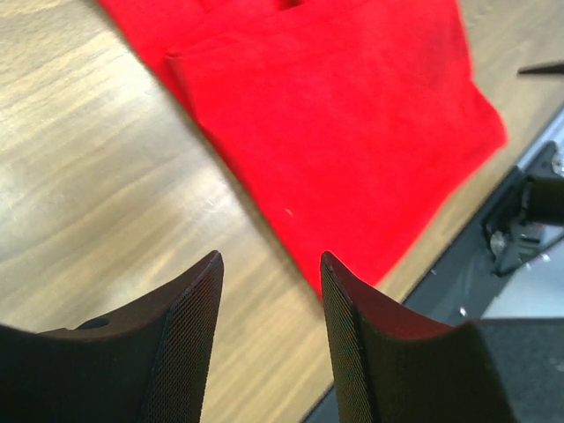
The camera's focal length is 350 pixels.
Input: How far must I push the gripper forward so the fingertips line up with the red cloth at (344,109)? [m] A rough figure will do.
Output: Only counting the approach direction, the red cloth at (344,109) is forward of the fingertip plane by 0.16 m.
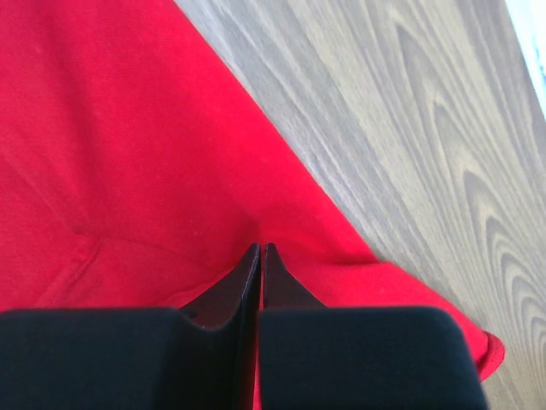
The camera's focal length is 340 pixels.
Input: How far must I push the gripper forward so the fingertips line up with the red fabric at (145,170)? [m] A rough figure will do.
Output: Only counting the approach direction, the red fabric at (145,170) is forward of the fingertip plane by 0.02 m.
